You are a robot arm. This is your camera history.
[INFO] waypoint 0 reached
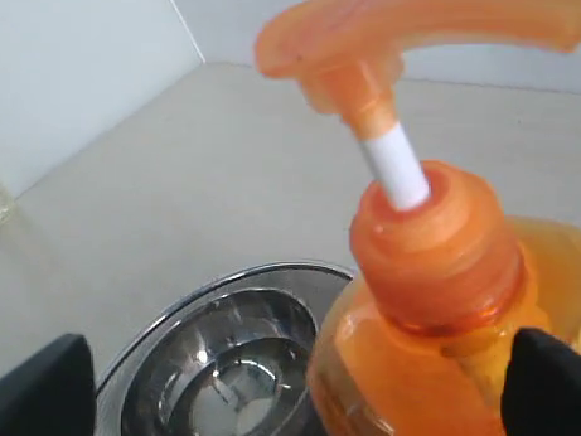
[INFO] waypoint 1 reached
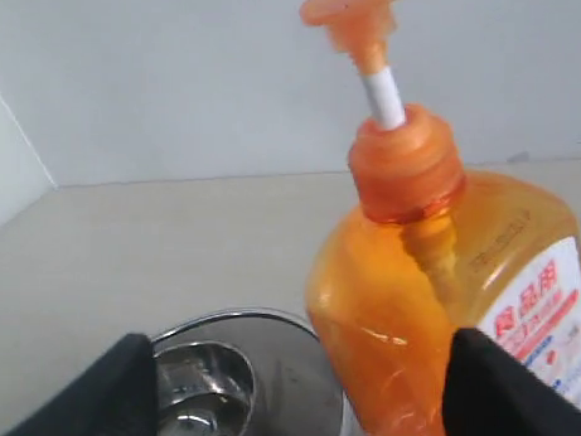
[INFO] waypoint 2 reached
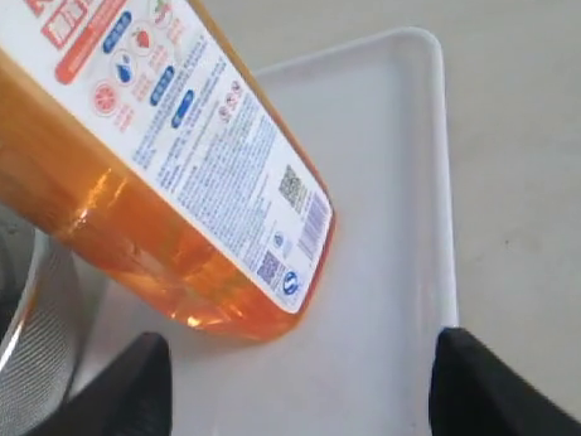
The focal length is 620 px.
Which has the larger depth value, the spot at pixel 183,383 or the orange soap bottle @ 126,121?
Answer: the spot at pixel 183,383
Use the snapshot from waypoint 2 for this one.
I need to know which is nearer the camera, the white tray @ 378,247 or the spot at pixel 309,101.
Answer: the white tray @ 378,247
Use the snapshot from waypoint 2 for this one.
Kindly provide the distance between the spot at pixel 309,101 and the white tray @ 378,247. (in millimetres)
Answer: about 130 mm
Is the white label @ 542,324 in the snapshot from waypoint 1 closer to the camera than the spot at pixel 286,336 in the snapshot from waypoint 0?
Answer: yes
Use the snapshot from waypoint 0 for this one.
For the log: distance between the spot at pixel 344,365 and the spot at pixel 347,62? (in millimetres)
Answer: about 86 mm
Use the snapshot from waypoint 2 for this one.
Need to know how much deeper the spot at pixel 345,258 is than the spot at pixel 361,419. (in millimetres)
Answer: about 50 mm
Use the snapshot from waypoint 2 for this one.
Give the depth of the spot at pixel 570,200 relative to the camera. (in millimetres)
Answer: about 271 mm
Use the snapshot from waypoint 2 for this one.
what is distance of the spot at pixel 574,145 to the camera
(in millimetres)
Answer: about 286 mm
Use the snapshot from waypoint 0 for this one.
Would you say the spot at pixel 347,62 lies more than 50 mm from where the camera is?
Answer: yes
